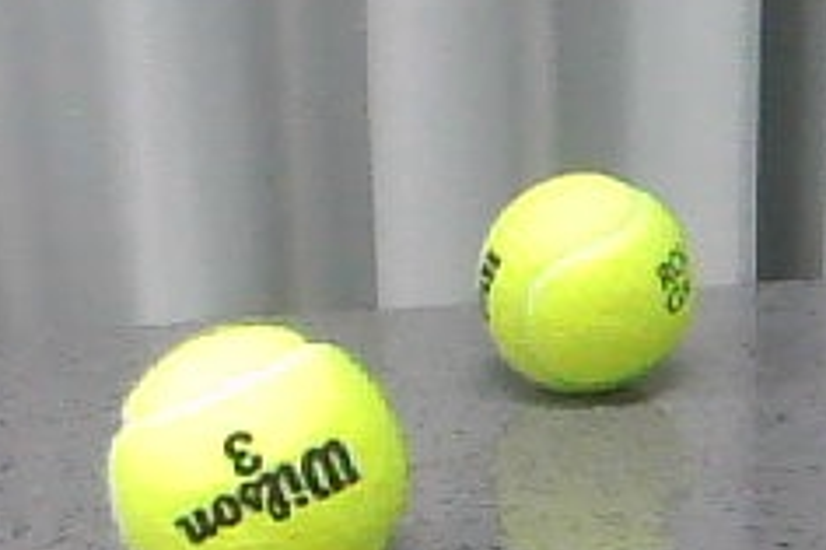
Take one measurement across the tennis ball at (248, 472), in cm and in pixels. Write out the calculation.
Physical span ~ 6.6 cm
Edge pixels: (110, 472), (407, 472)
Apparent span = 407 - 110 = 297 px
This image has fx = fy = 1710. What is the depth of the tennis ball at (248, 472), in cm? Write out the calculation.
Depth = focal length * physical span / apparent span = 1710 * 6.6 / 297 = 38.0 cm
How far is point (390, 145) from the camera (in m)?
0.656
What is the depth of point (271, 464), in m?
0.364
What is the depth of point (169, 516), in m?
0.368
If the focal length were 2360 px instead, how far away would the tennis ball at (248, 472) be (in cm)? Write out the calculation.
Depth = focal length * physical span / apparent span = 2360 * 6.6 / 297 = 52.4 cm
